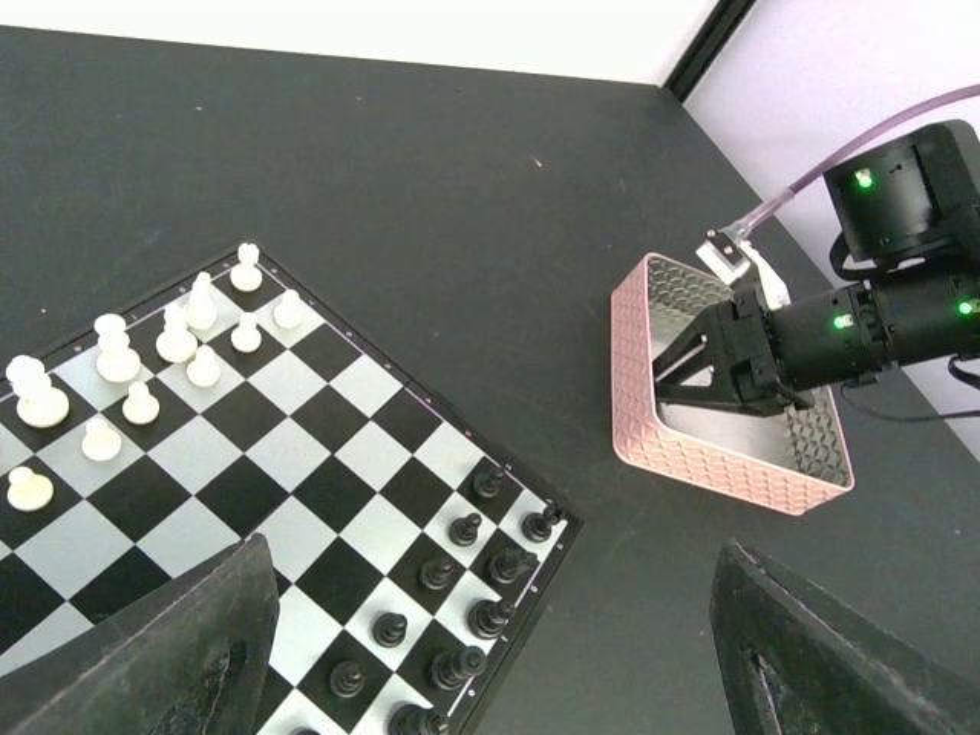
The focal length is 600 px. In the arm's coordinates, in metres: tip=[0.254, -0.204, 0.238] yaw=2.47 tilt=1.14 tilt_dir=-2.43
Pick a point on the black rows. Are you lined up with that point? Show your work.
Black rows: pixel (435, 574)
Going straight down, the gripper lands at: (302, 734)
Error right in the picture ≈ 0.047 m
Error up in the picture ≈ 0.069 m
Picture right, in the arm's axes = (cos(yaw), sin(yaw)) = (cos(2.47), sin(2.47)) = (-0.783, 0.622)
Picture up, in the arm's axes = (-sin(yaw), cos(yaw)) = (-0.622, -0.783)
Move = error right × picture right + error up × picture up = 0.047 × (-0.783, 0.622) + 0.069 × (-0.622, -0.783) = (-0.080, -0.025) m
Target = tip + move = (0.254, -0.204) + (-0.080, -0.025) = (0.174, -0.229) m
Distance to move = √((-0.080)² + (-0.025)²) = 0.084 m
Lined up (within 0.02 m)? 0.084 ≥ 0.02, so no
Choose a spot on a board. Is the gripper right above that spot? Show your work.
Board: pixel (291, 489)
Going straight down, the gripper lands at: (302, 734)
Error right in the picture ≈ -0.029 m
Error up in the picture ≈ 0.104 m
Picture right, in the arm's axes = (cos(yaw), sin(yaw)) = (cos(2.47), sin(2.47)) = (-0.783, 0.622)
Picture up, in the arm's axes = (-sin(yaw), cos(yaw)) = (-0.622, -0.783)
Move = error right × picture right + error up × picture up = -0.029 × (-0.783, 0.622) + 0.104 × (-0.622, -0.783) = (-0.042, -0.099) m
Target = tip + move = (0.254, -0.204) + (-0.042, -0.099) = (0.212, -0.303) m
Distance to move = √((-0.042)² + (-0.099)²) = 0.108 m
Lined up (within 0.02 m)? 0.108 ≥ 0.02, so no
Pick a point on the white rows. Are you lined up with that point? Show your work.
White rows: pixel (176, 343)
Going straight down, the gripper lands at: (302, 734)
Error right in the picture ≈ -0.104 m
Error up in the picture ≈ 0.169 m
Picture right, in the arm's axes = (cos(yaw), sin(yaw)) = (cos(2.47), sin(2.47)) = (-0.783, 0.622)
Picture up, in the arm's axes = (-sin(yaw), cos(yaw)) = (-0.622, -0.783)
Move = error right × picture right + error up × picture up = -0.104 × (-0.783, 0.622) + 0.169 × (-0.622, -0.783) = (-0.024, -0.197) m
Target = tip + move = (0.254, -0.204) + (-0.024, -0.197) = (0.230, -0.401) m
Distance to move = √((-0.024)² + (-0.197)²) = 0.198 m
Lined up (within 0.02 m)? 0.198 ≥ 0.02, so no
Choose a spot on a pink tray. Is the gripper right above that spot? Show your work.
Pink tray: pixel (718, 452)
Going straight down, the gripper lands at: (302, 734)
Error right in the picture ≈ 0.229 m
Error up in the picture ≈ 0.170 m
Picture right, in the arm's axes = (cos(yaw), sin(yaw)) = (cos(2.47), sin(2.47)) = (-0.783, 0.622)
Picture up, in the arm's axes = (-sin(yaw), cos(yaw)) = (-0.622, -0.783)
Move = error right × picture right + error up × picture up = 0.229 × (-0.783, 0.622) + 0.170 × (-0.622, -0.783) = (-0.285, 0.009) m
Target = tip + move = (0.254, -0.204) + (-0.285, 0.009) = (-0.031, -0.195) m
Distance to move = √((-0.285)² + 0.009²) = 0.285 m
Lined up (within 0.02 m)? 0.285 ≥ 0.02, so no
